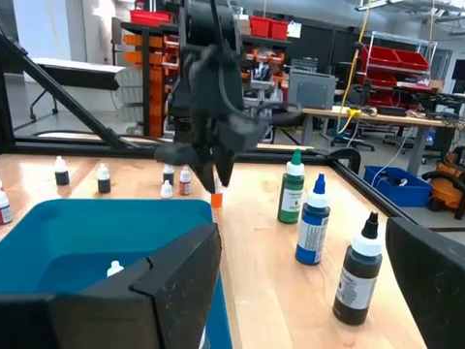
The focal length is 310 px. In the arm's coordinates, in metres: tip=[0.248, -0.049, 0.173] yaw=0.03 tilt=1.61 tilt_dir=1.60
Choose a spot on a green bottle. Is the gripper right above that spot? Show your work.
Green bottle: pixel (289, 206)
Where the gripper would land: below the picture
Error right in the picture ≈ 0.031 m
Error up in the picture ≈ 0.360 m
Picture right, in the arm's axes = (cos(yaw), sin(yaw)) = (cos(0.03), sin(0.03)) = (1.000, 0.030)
Picture up, in the arm's axes = (-sin(yaw), cos(yaw)) = (-0.030, 1.000)
Move = error right × picture right + error up × picture up = 0.031 × (1.000, 0.030) + 0.360 × (-0.030, 1.000) = (0.020, 0.361) m
Goal = tip + move = (0.248, -0.049) + (0.020, 0.361) = (0.268, 0.312) m
Length of the move = √(0.020² + 0.361²) = 0.362 m
Lined up (within 0.02 m)? 0.362 ≥ 0.02, so no
